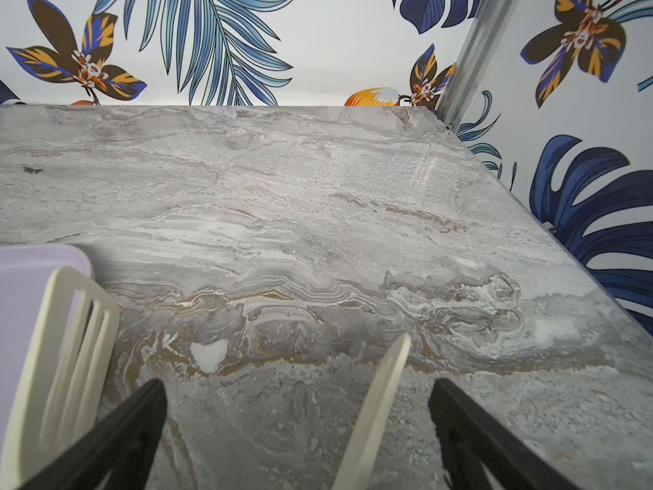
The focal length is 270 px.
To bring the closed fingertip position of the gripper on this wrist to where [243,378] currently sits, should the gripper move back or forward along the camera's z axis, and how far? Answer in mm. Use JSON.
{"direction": "forward", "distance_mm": 53}

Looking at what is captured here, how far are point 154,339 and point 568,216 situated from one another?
0.408 m

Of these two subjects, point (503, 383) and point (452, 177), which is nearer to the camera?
point (503, 383)

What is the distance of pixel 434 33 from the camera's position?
15.12 inches

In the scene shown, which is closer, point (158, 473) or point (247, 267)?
point (158, 473)

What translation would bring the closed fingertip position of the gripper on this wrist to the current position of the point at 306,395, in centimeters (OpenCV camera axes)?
(-0.8, 2.6, 5.3)

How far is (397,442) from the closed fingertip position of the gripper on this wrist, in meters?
0.074

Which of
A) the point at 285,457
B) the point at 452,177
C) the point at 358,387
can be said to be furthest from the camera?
the point at 452,177

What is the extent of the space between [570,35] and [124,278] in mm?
470

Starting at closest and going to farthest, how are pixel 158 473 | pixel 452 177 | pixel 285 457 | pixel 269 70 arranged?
pixel 158 473 → pixel 285 457 → pixel 452 177 → pixel 269 70

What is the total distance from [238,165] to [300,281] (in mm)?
143

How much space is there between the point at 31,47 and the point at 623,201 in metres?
0.641

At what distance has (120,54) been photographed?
0.307m

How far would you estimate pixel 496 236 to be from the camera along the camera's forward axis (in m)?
0.253

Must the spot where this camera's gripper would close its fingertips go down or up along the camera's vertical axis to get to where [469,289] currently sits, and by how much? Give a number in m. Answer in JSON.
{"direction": "up", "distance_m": 0.019}

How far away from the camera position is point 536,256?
24.4 cm

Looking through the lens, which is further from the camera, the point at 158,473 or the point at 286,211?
the point at 286,211

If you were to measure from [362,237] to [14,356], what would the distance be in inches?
8.97

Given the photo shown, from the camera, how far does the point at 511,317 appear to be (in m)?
0.202

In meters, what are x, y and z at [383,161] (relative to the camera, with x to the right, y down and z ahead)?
(0.061, -0.086, 0.307)

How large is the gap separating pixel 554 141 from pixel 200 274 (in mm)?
393

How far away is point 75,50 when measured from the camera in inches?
11.59

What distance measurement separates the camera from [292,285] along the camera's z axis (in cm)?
19.0

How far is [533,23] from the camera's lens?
0.341 m

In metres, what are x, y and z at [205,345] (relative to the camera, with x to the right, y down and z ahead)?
(-0.071, 0.054, 0.155)

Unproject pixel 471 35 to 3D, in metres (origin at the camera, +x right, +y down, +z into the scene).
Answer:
(0.198, -0.269, 0.392)

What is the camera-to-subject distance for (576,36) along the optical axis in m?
0.303
